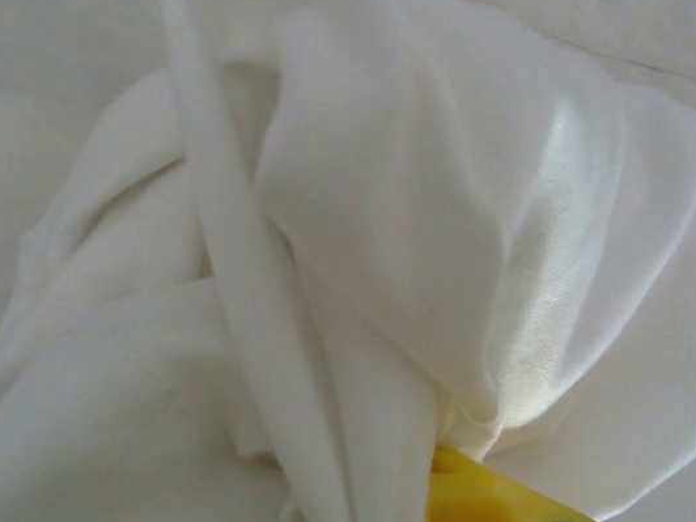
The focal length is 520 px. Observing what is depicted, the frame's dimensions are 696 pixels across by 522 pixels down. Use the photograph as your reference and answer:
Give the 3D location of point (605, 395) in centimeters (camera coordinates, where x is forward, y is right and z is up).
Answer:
(10.3, 5.3, -2.8)

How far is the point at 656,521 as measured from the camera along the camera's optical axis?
5.35 inches

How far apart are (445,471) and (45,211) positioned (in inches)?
3.20

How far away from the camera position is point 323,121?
73 millimetres

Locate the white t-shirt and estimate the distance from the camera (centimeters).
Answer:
(383, 225), 7.3 centimeters

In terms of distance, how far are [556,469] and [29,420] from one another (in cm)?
9.4

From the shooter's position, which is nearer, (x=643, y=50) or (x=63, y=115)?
(x=63, y=115)

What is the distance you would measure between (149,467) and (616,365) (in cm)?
9.0

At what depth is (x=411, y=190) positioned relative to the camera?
7.4cm

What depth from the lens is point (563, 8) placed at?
0.12 meters

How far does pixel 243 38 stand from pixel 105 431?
6.1cm

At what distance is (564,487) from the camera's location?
102 millimetres

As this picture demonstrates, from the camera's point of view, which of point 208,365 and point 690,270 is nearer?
point 208,365

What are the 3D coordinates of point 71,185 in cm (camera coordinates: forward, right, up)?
(9.1, -4.8, 1.3)

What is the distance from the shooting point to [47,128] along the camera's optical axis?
0.09 m

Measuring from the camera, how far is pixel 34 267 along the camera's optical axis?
90mm

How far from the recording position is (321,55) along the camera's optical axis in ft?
0.25

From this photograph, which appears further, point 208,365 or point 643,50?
point 643,50
